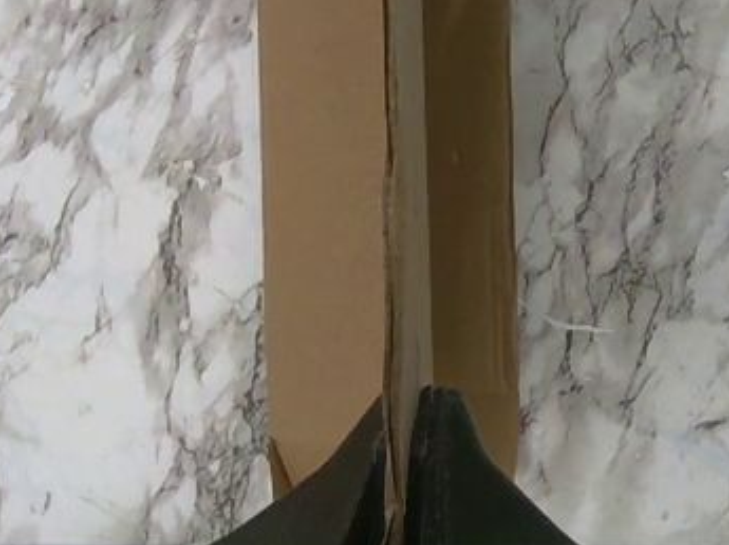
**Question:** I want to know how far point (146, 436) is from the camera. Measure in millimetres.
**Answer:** 361 millimetres

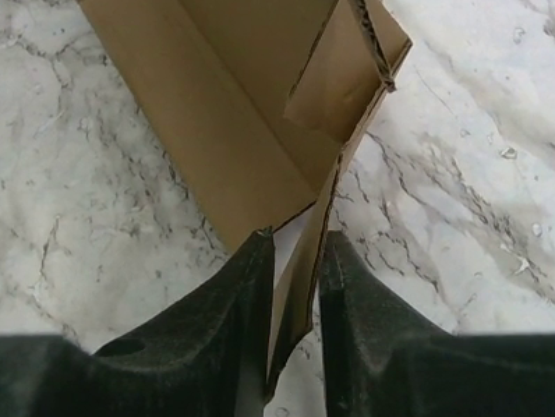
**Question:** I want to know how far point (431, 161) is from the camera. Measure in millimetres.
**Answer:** 268 millimetres

